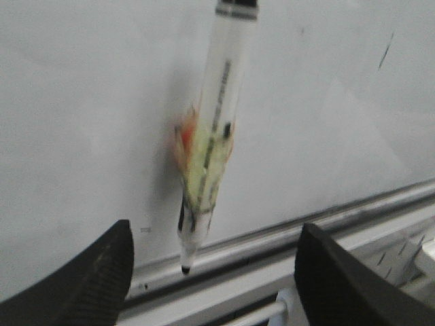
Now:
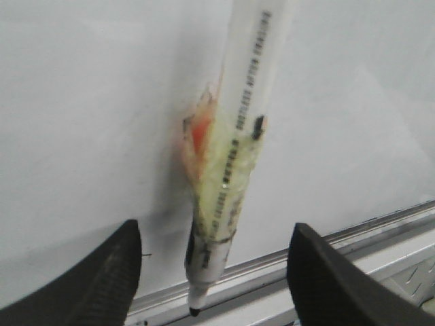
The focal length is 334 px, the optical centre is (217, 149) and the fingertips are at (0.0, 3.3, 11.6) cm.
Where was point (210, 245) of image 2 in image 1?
[196, 215]
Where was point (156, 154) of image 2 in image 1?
[155, 152]
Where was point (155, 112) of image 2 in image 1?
[155, 123]
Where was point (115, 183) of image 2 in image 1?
[125, 173]
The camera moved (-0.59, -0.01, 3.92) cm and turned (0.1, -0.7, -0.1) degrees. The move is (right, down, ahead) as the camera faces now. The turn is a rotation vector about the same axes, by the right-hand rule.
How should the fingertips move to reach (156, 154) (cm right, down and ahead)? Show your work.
In image 1: (155, 152)
Lens distortion: small
With the camera's turn undone = (155, 152) rotated by (-0.1, 0.7, 0.1) degrees = (159, 152)
Shift in x = 159 - 156 = 3 px, too small to triangulate
Estimated depth ≈ 10.4 cm
Right of the camera = (x - centre x) · depth / focal length = (156 - 217) · 10.4 / 334 = -1.9 cm
Down from the camera = (y - centre y) · depth / focal length = (154 - 149) · 10.4 / 334 = 0.2 cm
From the fingertips = (right, down, depth) - fingertips = (-1.9, 0.2, 10.4) - (0.0, 3.3, 11.6) = (-1.9, -3.1, -1.2) cm
Between the fingers? no
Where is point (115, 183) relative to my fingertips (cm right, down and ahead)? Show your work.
In image 1: (125, 173)
Lens distortion: small
With the camera's turn undone = (125, 173) rotated by (-0.1, 0.7, 0.1) degrees = (129, 173)
Shift in x = 129 - 115 = 14 px
Pixels from centre = 129 - 217 = -88 px
Depth = (focal length · move right - pixels from centre · move ahead) / shift = (334 · (-0.59) - (-88) · 3.92) / 14 = (-197.06 - (-344.96)) / 14 = 147.9 / 14 = 10.6 cm
Right of the camera = (x - centre x) · depth / focal length = (115 - 217) · 10.6 / 334 = -3.2 cm
Down from the camera = (y - centre y) · depth / focal length = (183 - 149) · 10.6 / 334 = 1.1 cm
From the fingertips = (right, down, depth) - fingertips = (-3.2, 1.1, 10.6) - (0.0, 3.3, 11.6) = (-3.2, -2.2, -1.0) cm
Between the fingers? no
